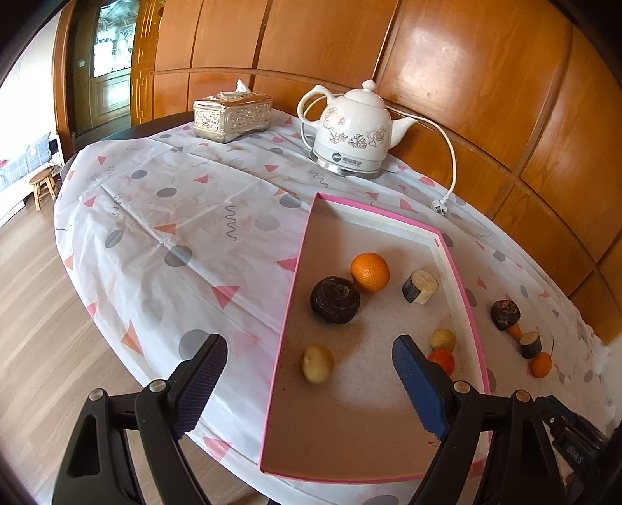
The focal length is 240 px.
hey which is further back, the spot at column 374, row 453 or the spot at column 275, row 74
The spot at column 275, row 74
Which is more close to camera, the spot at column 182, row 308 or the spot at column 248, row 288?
The spot at column 182, row 308
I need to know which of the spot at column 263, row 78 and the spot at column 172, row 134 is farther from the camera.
The spot at column 263, row 78
